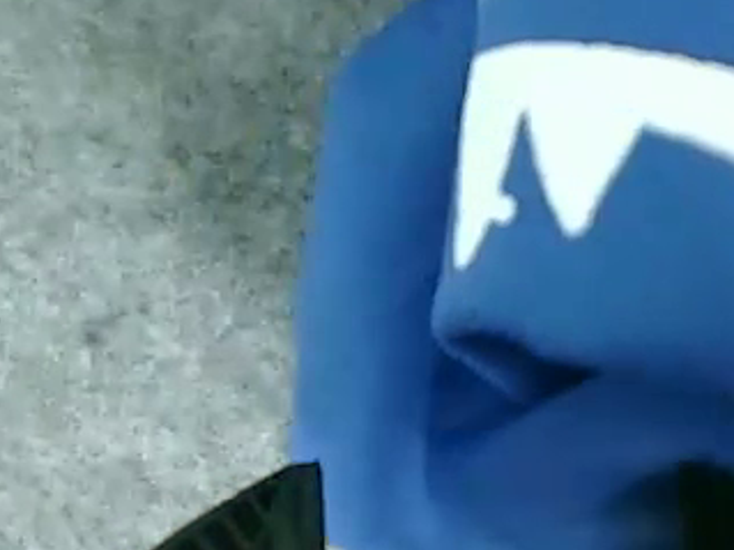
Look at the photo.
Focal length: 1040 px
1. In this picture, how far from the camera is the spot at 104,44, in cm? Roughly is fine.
14
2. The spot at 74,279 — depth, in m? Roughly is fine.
0.15
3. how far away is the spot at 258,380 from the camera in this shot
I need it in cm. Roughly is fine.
15
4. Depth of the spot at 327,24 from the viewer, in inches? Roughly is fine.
5
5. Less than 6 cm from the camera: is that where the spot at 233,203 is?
no
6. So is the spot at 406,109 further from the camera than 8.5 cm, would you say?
yes
